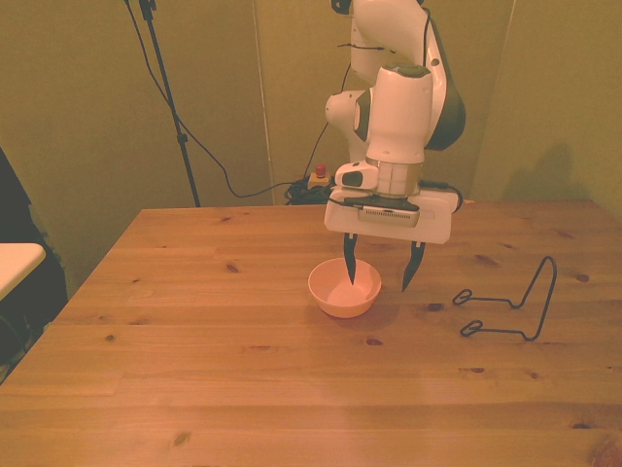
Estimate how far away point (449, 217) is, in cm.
58.2
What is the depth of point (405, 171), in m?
0.55
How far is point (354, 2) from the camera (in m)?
0.70
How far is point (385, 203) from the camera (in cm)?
59.8
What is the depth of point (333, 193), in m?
0.60
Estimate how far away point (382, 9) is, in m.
0.66
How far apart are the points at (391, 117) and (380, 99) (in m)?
0.03
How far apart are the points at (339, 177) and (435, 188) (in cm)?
14.7
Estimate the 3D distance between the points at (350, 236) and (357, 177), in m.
0.11
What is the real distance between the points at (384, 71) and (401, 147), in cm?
10.5
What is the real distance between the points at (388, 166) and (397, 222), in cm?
9.7
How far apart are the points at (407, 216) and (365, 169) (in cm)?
10.0
